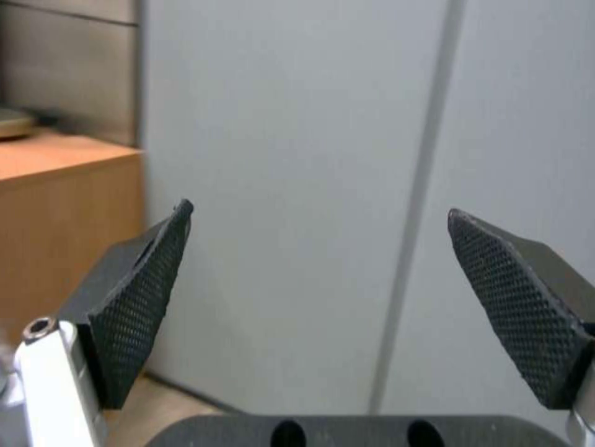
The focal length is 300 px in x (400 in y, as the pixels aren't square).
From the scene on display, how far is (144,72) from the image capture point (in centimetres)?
59.5

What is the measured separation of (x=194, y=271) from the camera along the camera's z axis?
0.653m

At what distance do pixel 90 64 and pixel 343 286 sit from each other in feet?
2.028

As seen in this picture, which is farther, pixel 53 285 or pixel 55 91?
pixel 55 91

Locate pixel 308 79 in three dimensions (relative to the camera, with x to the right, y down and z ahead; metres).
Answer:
(0.019, -0.191, 0.529)

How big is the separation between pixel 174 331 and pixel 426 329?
54.5cm

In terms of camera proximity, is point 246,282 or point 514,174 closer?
point 514,174

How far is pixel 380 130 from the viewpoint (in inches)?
20.37

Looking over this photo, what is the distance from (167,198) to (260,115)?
247mm

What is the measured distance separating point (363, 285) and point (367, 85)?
271 millimetres

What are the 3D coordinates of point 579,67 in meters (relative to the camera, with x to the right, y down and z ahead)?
(0.412, -0.172, 0.436)

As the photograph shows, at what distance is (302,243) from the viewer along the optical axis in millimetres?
587

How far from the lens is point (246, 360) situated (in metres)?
0.668

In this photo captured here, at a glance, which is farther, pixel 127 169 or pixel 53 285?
pixel 127 169

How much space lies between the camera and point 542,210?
48.1 centimetres

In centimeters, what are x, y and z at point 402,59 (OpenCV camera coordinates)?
(17.0, -20.2, 49.0)

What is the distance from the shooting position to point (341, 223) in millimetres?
563

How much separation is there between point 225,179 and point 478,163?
453 millimetres

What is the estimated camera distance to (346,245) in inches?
22.37

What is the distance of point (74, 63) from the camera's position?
2.047 ft

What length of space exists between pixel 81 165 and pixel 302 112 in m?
0.382
